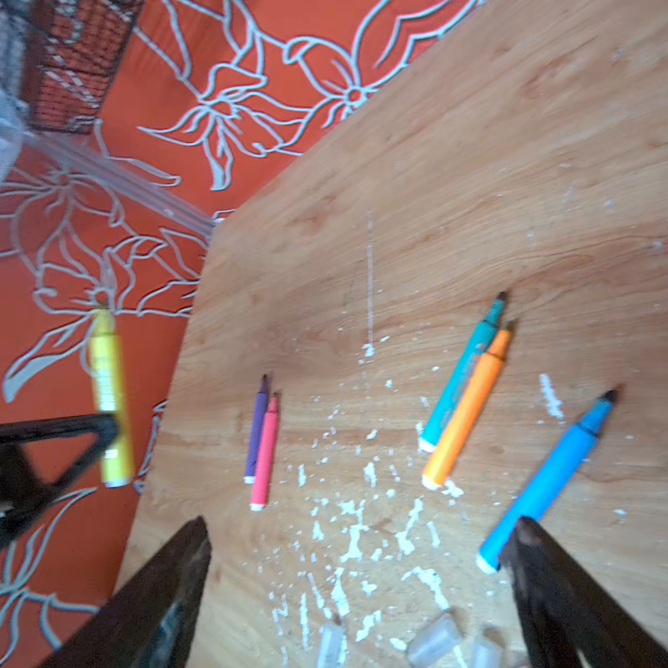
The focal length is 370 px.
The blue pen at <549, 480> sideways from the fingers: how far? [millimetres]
Right by 109 mm.
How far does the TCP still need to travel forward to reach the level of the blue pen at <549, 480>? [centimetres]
8.8 cm.
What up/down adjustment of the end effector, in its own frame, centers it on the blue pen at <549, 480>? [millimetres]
Down by 81 mm.
